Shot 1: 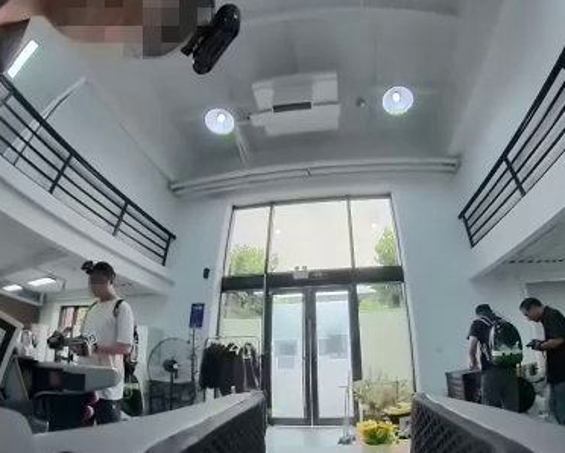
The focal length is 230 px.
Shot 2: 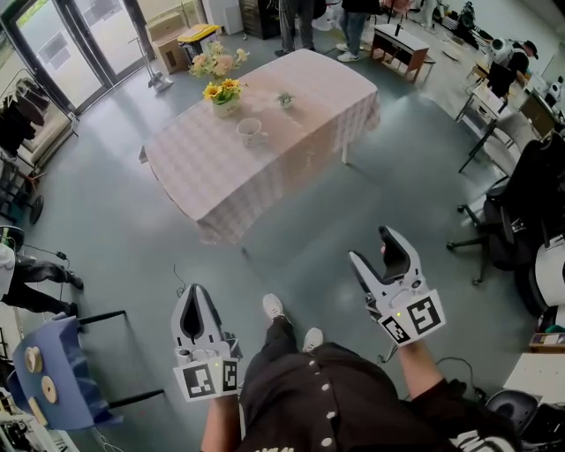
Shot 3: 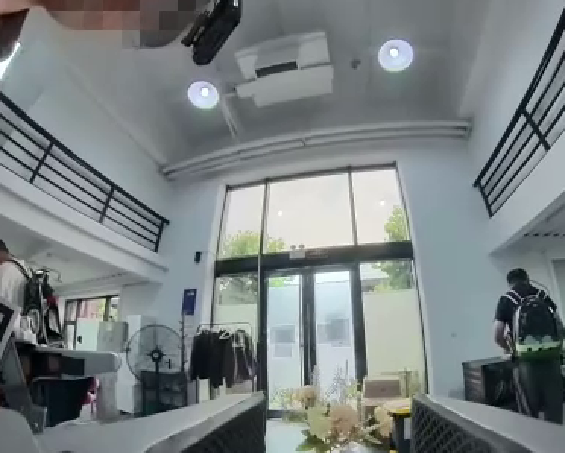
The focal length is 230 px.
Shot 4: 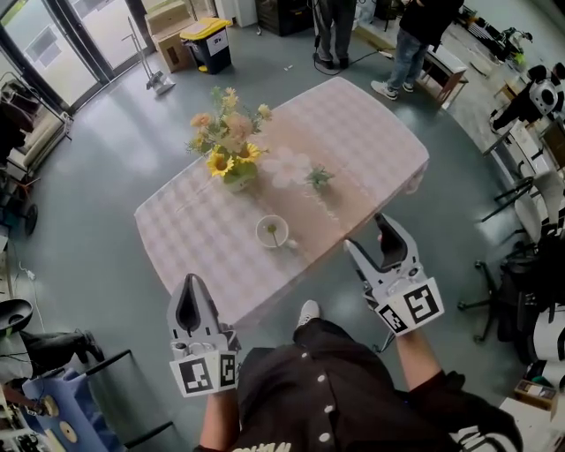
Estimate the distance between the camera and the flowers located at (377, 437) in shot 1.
Estimated at 0.54 m.
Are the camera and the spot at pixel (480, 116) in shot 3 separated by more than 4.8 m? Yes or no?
no
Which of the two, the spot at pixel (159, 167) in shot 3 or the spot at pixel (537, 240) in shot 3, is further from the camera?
The farther one is the spot at pixel (159, 167) in shot 3.
